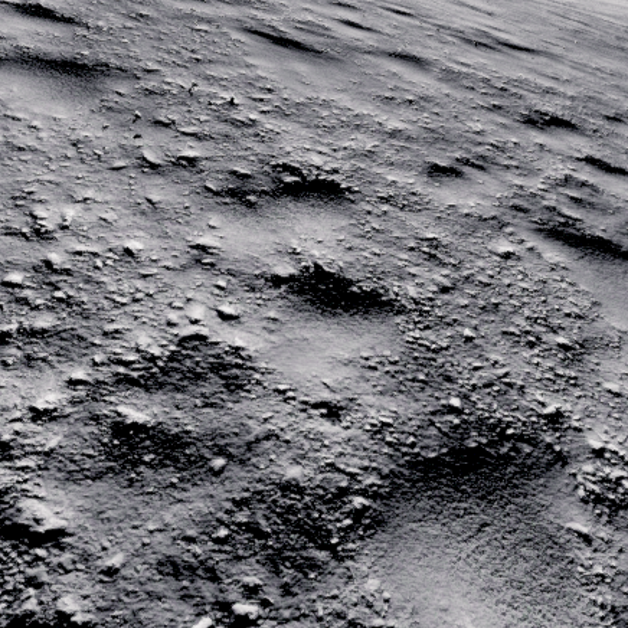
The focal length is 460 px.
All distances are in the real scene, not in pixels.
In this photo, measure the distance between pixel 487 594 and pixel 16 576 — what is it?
152 cm

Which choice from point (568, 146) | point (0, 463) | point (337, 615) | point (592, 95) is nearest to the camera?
point (337, 615)

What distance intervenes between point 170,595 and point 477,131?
479cm

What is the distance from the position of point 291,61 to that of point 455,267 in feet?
11.0

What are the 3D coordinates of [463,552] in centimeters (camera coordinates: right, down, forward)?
(57, 90, 171)

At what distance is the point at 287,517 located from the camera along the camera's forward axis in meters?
1.70

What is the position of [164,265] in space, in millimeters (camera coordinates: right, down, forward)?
(-761, -252, 2467)

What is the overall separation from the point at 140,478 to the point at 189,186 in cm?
191

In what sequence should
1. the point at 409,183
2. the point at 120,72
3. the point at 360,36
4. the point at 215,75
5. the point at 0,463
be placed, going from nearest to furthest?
1. the point at 0,463
2. the point at 409,183
3. the point at 120,72
4. the point at 215,75
5. the point at 360,36

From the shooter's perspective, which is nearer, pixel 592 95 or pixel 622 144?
pixel 622 144

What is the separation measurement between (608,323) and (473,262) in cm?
95

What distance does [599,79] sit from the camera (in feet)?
25.2

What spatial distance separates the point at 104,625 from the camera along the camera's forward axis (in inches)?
55.4

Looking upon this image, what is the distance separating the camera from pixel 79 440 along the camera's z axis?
1766 mm

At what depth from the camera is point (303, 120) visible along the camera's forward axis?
402cm

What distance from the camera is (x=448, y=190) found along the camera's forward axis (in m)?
3.66

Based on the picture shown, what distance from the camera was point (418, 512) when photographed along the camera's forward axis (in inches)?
70.6

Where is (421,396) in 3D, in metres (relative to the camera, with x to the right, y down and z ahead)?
(0.52, 0.40, 2.18)

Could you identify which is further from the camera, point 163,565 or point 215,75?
point 215,75

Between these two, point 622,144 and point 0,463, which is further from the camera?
point 622,144

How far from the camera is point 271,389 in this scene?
2.06 metres

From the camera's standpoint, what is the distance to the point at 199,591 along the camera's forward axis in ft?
4.92

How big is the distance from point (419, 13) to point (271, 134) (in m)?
6.53
